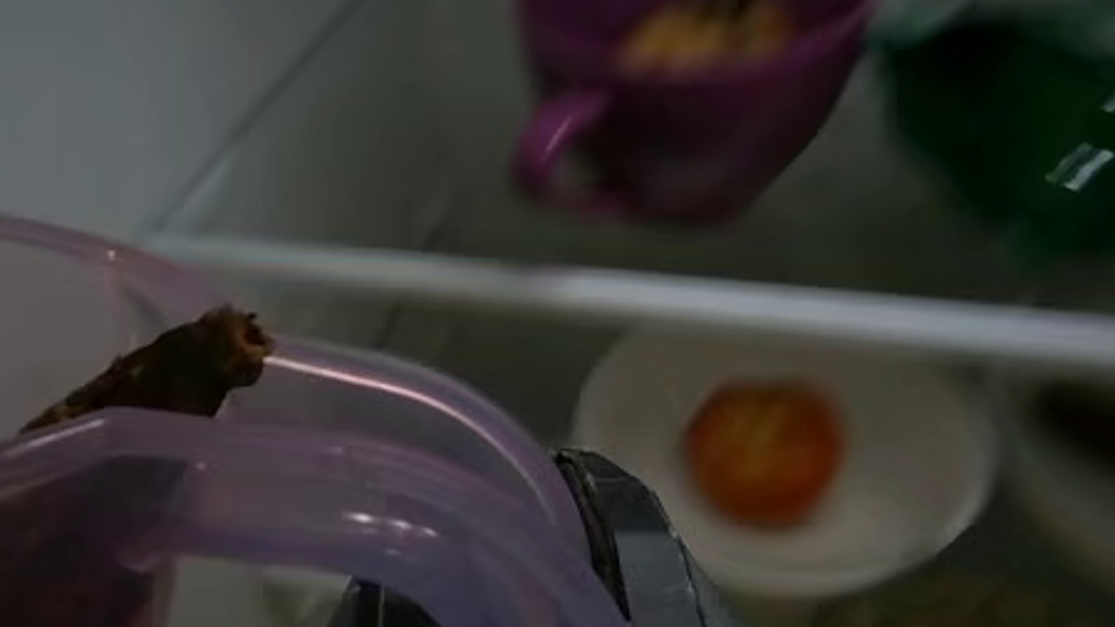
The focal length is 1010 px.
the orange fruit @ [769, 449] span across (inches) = 2.3
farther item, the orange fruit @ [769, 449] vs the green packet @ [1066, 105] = orange fruit
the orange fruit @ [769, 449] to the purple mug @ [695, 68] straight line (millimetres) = 189
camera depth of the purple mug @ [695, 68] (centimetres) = 25.4
